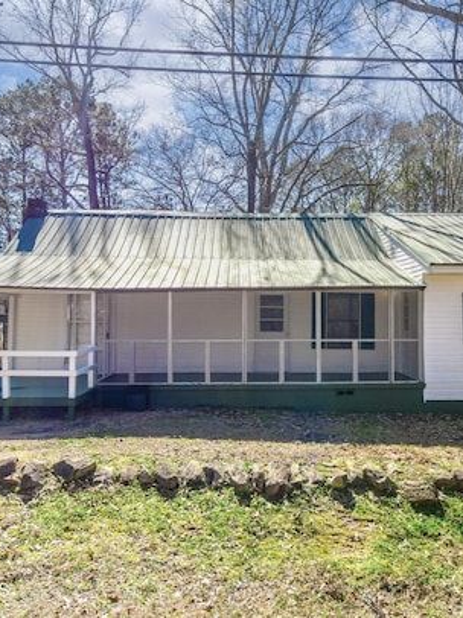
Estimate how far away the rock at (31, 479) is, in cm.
503.5
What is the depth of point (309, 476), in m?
5.21
